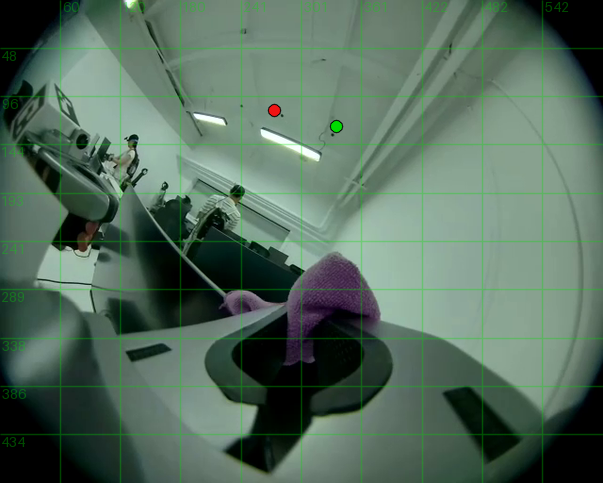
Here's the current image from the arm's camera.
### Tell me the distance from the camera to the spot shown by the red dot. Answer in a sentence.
I'd estimate 223 cm.

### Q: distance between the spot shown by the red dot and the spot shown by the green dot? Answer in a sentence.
I'd say 130 cm.

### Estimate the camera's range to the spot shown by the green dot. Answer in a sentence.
I'd say 202 cm.

